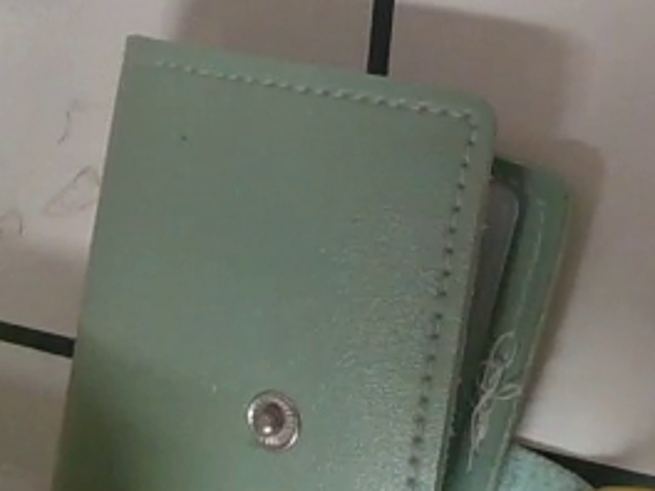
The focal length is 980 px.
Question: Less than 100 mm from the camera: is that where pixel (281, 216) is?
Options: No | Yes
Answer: No

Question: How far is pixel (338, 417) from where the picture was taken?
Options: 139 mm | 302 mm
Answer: 139 mm

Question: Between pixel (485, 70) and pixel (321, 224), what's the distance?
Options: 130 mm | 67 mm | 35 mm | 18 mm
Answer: 35 mm

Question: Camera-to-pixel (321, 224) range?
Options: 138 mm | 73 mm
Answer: 138 mm

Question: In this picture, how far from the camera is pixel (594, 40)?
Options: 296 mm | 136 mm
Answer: 136 mm

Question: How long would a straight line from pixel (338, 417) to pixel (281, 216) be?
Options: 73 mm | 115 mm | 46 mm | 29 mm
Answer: 29 mm

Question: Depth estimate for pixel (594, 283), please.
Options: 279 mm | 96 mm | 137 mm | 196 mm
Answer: 137 mm

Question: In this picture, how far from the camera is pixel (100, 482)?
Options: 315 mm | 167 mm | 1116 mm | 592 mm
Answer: 167 mm

